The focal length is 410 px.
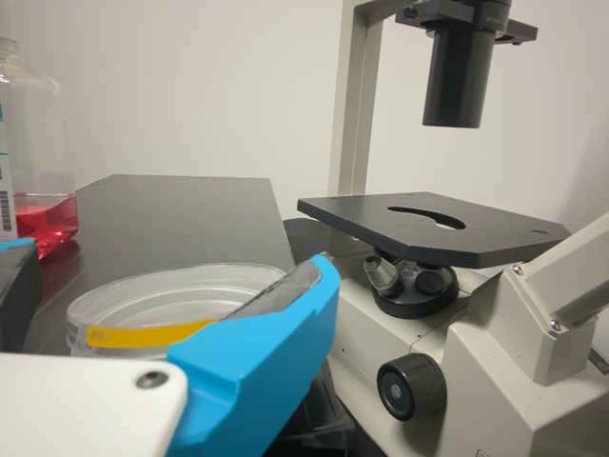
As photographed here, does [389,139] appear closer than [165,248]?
No

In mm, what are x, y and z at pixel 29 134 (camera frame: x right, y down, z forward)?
(-181, -61, 275)

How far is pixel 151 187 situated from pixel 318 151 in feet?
2.03

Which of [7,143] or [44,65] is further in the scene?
[44,65]

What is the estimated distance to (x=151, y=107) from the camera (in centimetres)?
96.3

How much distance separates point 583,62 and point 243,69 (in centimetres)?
65.0

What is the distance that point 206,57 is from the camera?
36.71 inches

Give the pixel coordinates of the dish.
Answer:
[163, 304]

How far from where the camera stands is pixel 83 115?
3.170ft

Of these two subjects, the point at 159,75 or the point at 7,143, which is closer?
the point at 7,143

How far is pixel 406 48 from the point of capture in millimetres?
845

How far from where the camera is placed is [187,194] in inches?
15.87

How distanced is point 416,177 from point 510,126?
0.791 feet

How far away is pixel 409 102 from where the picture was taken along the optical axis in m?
0.87

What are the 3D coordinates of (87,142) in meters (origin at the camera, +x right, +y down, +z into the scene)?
(-0.513, -0.201, 0.986)

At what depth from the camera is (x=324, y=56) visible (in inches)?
36.59

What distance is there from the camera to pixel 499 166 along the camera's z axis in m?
0.71

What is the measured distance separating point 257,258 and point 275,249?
19mm
